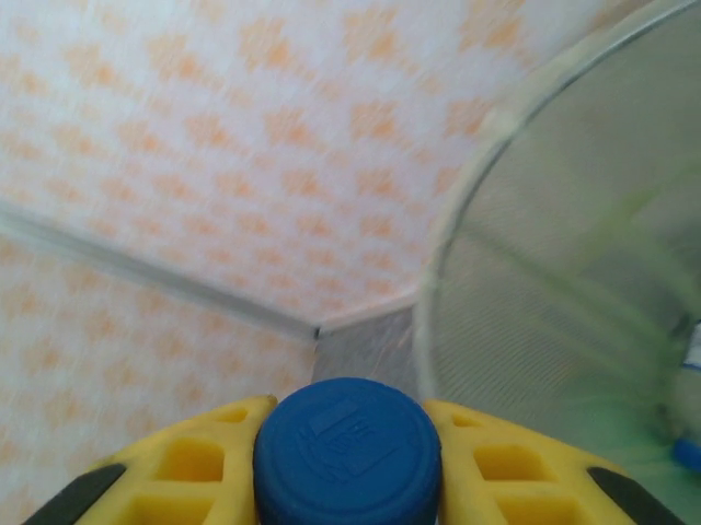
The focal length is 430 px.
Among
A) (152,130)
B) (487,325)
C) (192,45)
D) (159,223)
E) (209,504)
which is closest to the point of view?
(209,504)

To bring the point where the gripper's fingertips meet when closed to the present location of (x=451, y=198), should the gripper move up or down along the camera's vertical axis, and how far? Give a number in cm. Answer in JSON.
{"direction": "up", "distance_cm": 7.4}

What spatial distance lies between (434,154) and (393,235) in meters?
0.172

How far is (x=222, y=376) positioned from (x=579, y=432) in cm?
71.5

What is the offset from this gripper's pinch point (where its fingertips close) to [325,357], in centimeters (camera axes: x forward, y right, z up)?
(78.2, -6.0, -16.6)

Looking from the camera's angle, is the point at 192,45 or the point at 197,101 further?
the point at 197,101

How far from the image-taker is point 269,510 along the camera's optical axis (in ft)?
0.218

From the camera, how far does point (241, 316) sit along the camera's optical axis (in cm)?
90.4

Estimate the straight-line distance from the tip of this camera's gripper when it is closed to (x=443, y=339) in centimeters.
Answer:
16.2

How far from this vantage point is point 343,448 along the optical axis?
0.234ft

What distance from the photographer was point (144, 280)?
806 millimetres

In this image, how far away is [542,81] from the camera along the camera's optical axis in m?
0.243

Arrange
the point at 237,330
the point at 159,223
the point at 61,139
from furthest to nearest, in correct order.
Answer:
the point at 237,330 > the point at 159,223 > the point at 61,139

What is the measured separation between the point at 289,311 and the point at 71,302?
40.3cm

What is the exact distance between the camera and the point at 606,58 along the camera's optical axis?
22.4 cm

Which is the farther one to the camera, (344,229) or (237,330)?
(237,330)

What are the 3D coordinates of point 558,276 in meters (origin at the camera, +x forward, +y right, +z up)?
(0.308, 0.147, -0.012)

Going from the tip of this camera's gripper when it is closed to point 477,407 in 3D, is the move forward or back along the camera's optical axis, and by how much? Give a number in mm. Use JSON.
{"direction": "forward", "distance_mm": 139}

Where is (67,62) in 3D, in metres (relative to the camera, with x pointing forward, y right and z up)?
(0.416, -0.282, 0.193)

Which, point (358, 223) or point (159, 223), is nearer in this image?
point (358, 223)

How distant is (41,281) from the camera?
2.341 feet

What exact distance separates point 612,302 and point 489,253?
0.138m

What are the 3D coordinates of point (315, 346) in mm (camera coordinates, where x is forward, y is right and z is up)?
(979, -89, -200)

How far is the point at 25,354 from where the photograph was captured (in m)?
0.672

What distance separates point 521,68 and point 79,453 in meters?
0.811

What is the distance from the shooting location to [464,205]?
270mm

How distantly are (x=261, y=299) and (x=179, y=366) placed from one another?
20.4 centimetres
